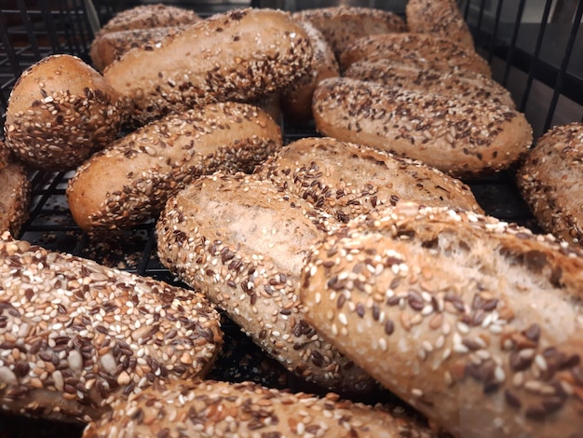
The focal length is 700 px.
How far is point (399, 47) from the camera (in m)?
0.582
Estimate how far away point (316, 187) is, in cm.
44.1
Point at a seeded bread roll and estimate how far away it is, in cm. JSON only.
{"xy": [359, 179], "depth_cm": 43.8}
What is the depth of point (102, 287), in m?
0.367
